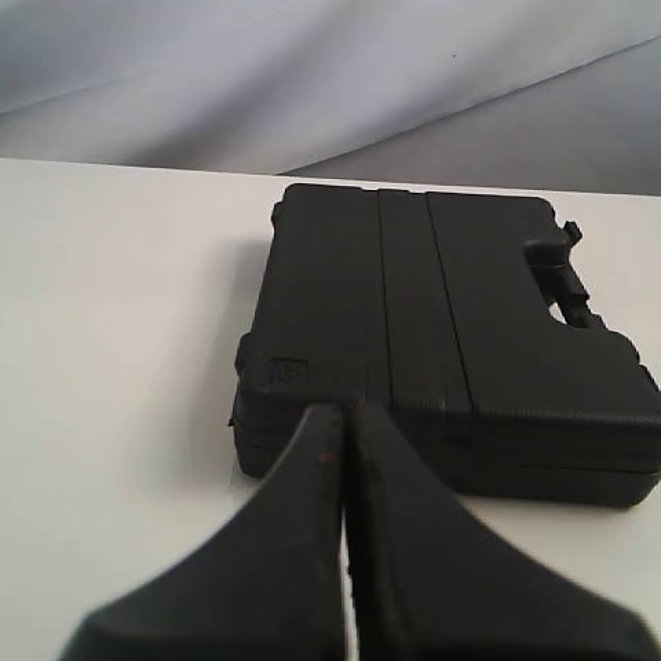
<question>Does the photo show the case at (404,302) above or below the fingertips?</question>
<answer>In the photo, the case at (404,302) is above the fingertips.</answer>
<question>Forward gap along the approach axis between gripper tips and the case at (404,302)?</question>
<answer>The approach-axis offset between the TCP and the case at (404,302) is 26.3 centimetres.</answer>
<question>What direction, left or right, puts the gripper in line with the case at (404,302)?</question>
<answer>To grasp the case at (404,302), the jaws have to slide right.</answer>
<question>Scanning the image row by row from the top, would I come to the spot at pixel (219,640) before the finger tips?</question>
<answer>No.</answer>
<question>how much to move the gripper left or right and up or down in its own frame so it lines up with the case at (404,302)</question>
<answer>The in-plane displacement from the gripper axis to the case at (404,302) amounts to 3.6 centimetres to the right and 6.6 centimetres down.</answer>
